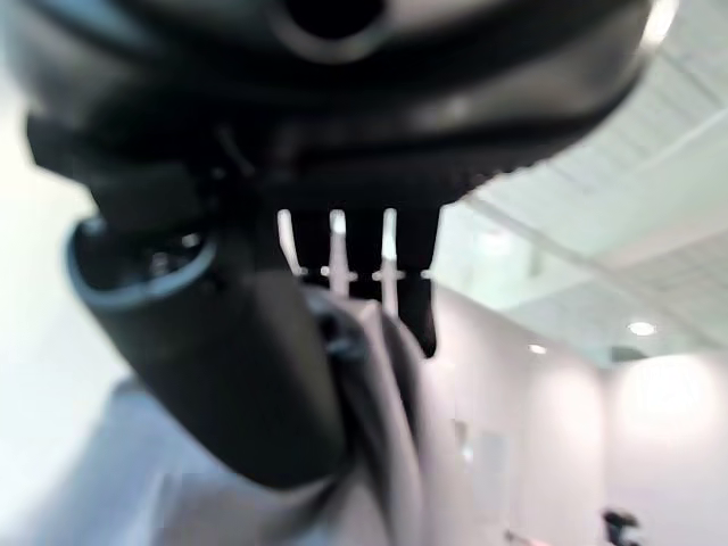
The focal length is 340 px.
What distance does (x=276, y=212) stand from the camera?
77 millimetres

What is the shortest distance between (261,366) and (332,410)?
0.026 m

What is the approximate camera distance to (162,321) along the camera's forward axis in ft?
0.218

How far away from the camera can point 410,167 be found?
0.221 ft

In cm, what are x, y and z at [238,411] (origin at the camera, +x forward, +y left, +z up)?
(8.0, 2.9, -3.0)

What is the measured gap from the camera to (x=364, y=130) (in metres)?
0.060

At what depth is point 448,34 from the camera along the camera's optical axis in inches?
2.06

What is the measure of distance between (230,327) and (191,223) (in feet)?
0.071

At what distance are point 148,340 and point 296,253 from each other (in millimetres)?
93

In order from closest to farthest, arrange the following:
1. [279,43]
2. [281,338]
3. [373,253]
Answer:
[279,43]
[281,338]
[373,253]

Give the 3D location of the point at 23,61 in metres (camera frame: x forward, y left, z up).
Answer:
(0.052, 0.053, 0.035)

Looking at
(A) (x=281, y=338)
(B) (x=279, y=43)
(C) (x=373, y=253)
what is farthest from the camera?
(C) (x=373, y=253)

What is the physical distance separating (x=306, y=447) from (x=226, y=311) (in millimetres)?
45

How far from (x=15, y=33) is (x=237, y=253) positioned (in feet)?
0.153

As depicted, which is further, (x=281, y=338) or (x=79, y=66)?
(x=281, y=338)

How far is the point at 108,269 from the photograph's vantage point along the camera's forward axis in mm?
68

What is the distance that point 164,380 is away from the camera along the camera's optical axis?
74 mm

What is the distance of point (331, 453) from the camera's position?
9.4 centimetres

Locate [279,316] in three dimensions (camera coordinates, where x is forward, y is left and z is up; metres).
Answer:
(0.076, 0.019, -0.007)

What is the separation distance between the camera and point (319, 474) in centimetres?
9.6

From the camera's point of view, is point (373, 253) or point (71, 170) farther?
point (373, 253)

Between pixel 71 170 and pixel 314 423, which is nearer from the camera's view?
pixel 71 170

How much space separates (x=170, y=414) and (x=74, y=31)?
75mm
